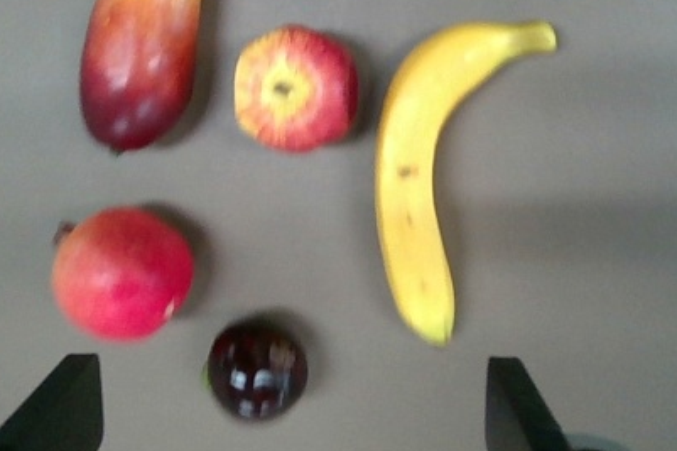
Would pulling the banana to the right bring it closer to the centre of the photo?
(A) no
(B) yes
Answer: (A) no
Listing the apple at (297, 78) and the plain red fruit at (124, 264) by position from left to right, someone accidentally reversed the order. Which ended up last, the plain red fruit at (124, 264) or the apple?
(A) the plain red fruit
(B) the apple
Answer: (A) the plain red fruit
Suppose a half-photo thumbnail must exclude the plain red fruit at (124, 264). Which half, left or right, should it show?
(A) left
(B) right
Answer: (B) right
After mirroring the image left-to-right, would the apple sit to the left or right of the banana?
(A) left
(B) right
Answer: (B) right
